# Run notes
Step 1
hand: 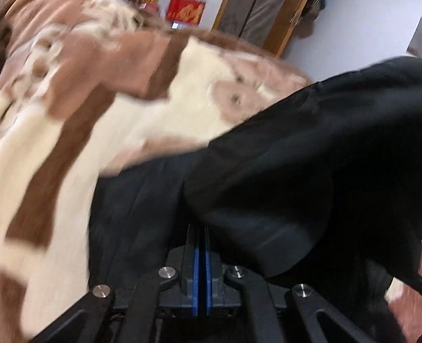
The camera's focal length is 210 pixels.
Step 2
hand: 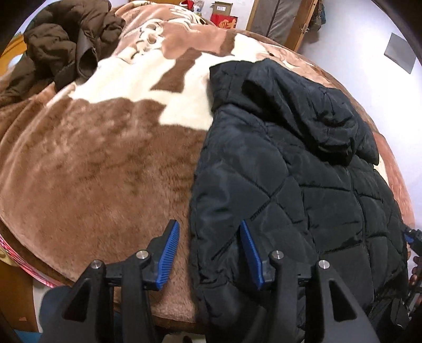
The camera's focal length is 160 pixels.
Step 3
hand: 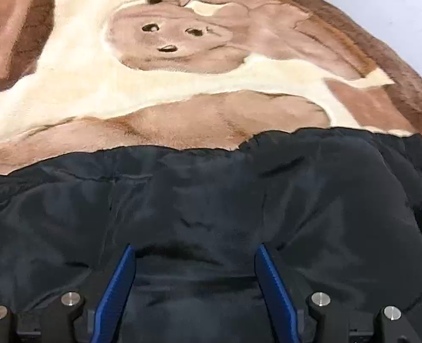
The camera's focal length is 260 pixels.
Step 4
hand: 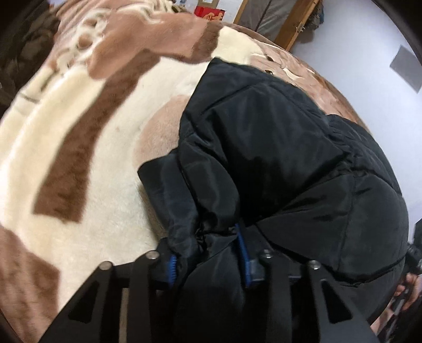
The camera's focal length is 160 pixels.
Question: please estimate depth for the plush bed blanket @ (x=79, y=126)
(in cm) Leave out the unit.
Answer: 13.9

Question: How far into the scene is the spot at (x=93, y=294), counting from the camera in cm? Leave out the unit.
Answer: 4.6

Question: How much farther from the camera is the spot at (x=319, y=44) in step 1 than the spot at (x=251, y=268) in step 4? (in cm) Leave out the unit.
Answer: 168.5

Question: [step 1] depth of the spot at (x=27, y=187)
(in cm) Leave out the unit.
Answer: 20.8

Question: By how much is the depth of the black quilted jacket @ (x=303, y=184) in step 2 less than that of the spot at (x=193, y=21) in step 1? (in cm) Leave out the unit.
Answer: 181.2

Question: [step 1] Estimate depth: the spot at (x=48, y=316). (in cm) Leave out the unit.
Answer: 12.8

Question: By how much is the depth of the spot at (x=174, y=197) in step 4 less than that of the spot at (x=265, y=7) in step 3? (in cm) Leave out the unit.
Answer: 46.0

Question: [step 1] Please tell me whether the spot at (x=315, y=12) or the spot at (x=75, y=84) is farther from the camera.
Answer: spot at (x=315, y=12)

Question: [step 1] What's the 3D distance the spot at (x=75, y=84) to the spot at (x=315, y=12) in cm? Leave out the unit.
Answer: 221.5

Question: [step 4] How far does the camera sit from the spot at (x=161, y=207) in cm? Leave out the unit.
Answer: 10.5

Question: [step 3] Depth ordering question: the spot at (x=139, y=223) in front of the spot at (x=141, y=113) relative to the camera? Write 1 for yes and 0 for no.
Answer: 1

